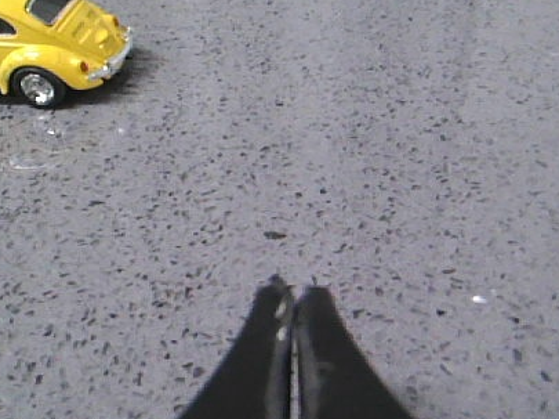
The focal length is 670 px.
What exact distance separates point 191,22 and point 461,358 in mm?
192

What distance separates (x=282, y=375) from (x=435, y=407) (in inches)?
3.00

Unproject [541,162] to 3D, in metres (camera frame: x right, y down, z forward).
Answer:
(0.083, -0.015, 0.213)

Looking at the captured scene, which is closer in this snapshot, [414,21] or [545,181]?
[545,181]

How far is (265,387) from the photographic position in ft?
0.275

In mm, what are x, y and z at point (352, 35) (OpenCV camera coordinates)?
(31, -73, 278)

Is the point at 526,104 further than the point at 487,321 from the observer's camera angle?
Yes

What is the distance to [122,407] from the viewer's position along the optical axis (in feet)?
0.506

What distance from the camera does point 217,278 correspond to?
0.180m

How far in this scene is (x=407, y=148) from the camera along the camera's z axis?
0.220 m

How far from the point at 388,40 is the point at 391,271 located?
12.8cm

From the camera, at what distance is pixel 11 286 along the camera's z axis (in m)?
0.181

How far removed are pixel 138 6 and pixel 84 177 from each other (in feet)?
0.401

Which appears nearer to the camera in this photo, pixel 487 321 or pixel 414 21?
pixel 487 321

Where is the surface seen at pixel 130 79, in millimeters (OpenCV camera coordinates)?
(-57, -49, 256)

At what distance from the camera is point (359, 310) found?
171mm

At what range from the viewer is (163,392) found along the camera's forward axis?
0.514 feet

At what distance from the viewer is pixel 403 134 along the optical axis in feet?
0.739

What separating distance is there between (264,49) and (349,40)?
0.036m

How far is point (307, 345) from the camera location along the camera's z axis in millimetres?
93

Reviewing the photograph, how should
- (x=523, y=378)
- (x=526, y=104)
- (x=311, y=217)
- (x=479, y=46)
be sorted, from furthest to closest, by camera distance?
(x=479, y=46), (x=526, y=104), (x=311, y=217), (x=523, y=378)

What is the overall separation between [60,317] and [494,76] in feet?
0.573

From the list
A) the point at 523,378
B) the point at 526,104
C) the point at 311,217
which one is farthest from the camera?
the point at 526,104
